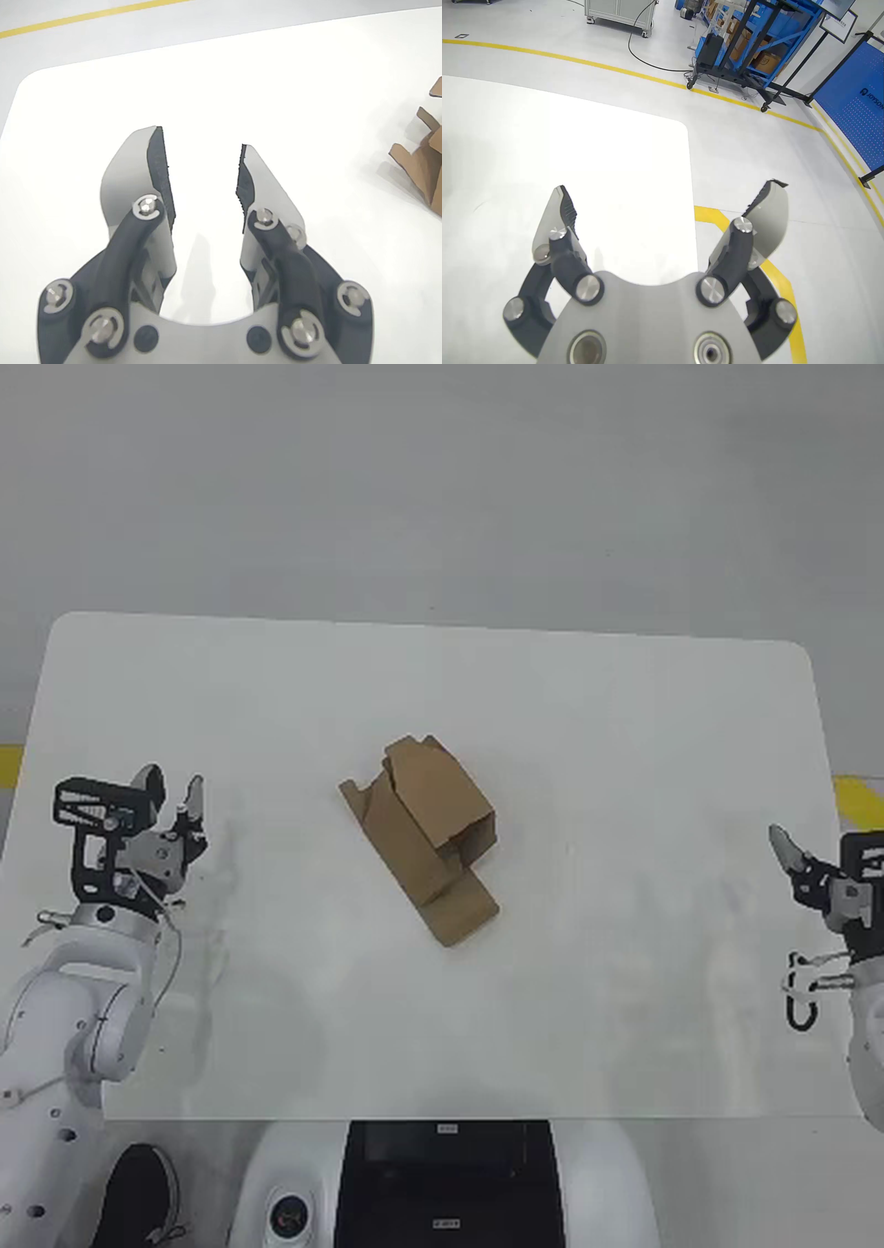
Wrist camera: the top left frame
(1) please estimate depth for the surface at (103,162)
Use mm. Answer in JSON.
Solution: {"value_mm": 263}
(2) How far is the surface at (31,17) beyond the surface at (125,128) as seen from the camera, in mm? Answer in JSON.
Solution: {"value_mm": 1409}
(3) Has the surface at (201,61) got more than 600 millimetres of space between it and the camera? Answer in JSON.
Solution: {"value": false}
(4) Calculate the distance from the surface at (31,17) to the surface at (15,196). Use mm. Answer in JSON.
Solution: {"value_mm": 2243}
